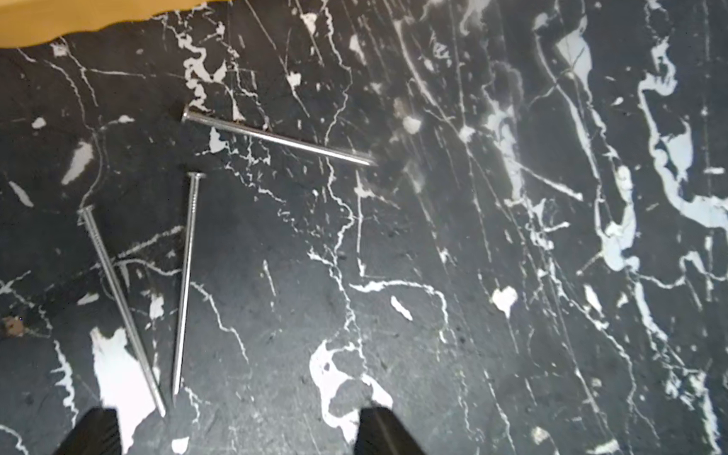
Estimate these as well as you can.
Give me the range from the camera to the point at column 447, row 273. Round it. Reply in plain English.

The range from the camera to the point at column 447, row 273 is 20 centimetres.

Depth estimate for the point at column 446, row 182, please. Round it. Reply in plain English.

The distance between the lens and the point at column 446, row 182 is 20 centimetres.

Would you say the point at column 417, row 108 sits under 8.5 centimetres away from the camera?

no

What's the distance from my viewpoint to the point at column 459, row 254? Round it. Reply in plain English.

From the viewpoint of this photo, the point at column 459, row 254 is 20 centimetres away.

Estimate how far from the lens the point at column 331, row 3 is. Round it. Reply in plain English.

The distance between the lens and the point at column 331, row 3 is 17 centimetres.

